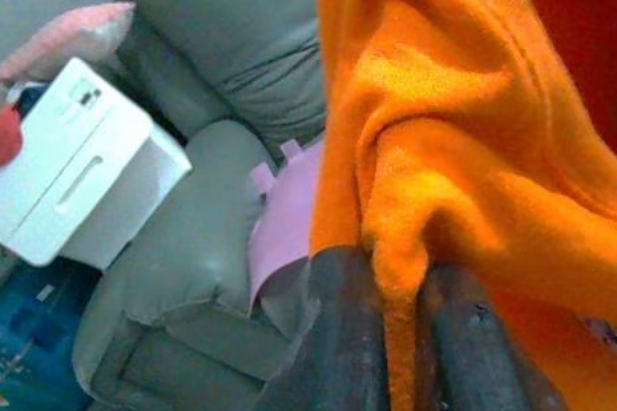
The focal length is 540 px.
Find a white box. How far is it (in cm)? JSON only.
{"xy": [95, 168], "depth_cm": 94.7}
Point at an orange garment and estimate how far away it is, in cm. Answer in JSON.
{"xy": [600, 184], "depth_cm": 10.0}
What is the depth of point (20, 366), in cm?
95.4
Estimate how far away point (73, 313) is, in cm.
101.9
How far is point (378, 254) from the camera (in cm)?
8.2
